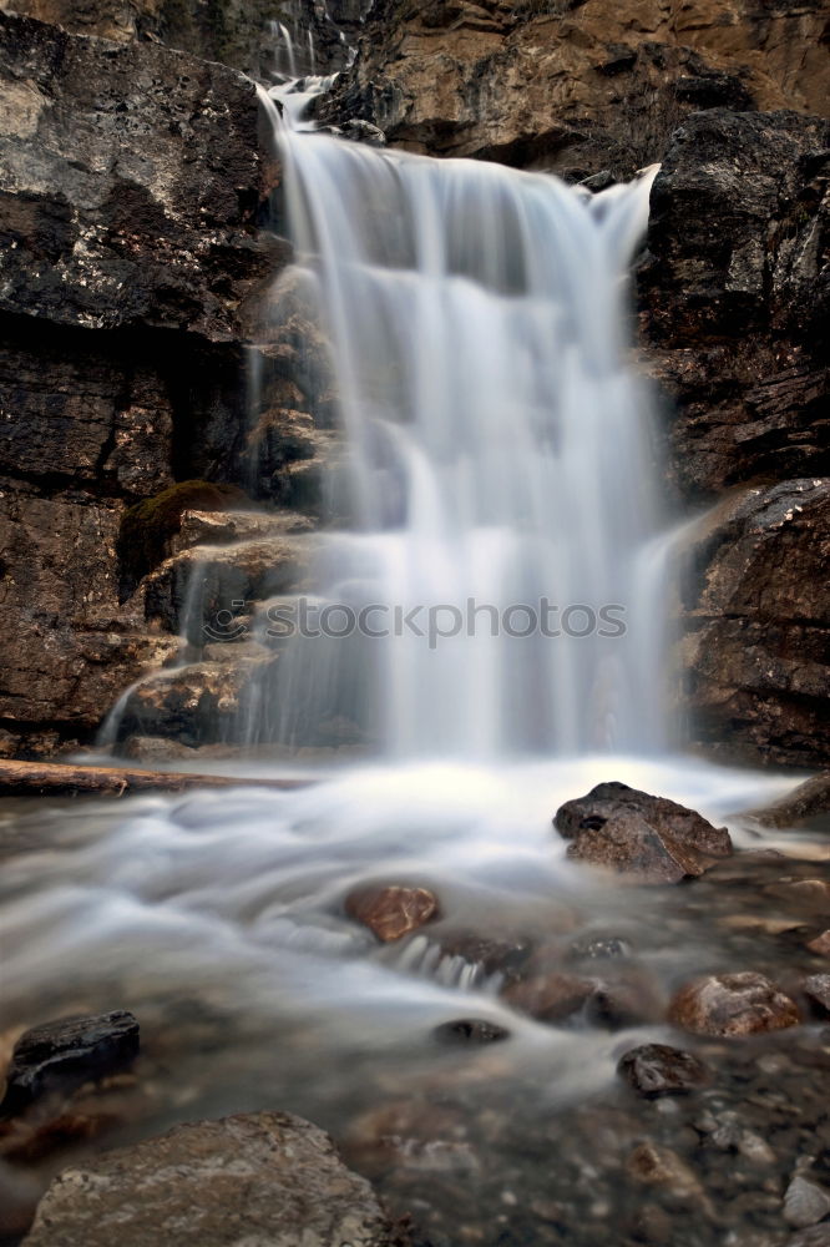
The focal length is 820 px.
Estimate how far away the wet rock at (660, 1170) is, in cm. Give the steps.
Opposite edges: (626, 1159), (705, 1195)
Physical span ≈ 20.8 cm
Span in the image = √((705 - 626)² + (1195 - 1159)²) = 87 px
Distance = focal length · physical span / span in the image = 820 · 20.8 / 87 = 196.0 cm
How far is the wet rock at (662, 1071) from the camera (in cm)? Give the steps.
Opposite edges: (617, 1074), (705, 1065)
Physical span ≈ 25.1 cm
Span in the image = √((705 - 617)² + (1074 - 1065)²) = 88 px
Distance = focal length · physical span / span in the image = 820 · 25.1 / 88 = 233.9 cm
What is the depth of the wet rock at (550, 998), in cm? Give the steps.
Opposite edges: (503, 990), (597, 990)
Physical span ≈ 33.3 cm
Span in the image = 597 - 503 = 94 px
Distance = focal length · physical span / span in the image = 820 · 33.3 / 94 = 290.5 cm
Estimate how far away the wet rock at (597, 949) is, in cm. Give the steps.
Opposite edges: (571, 948), (629, 948)
Physical span ≈ 22.7 cm
Span in the image = 629 - 571 = 58 px
Distance = focal length · physical span / span in the image = 820 · 22.7 / 58 = 320.9 cm
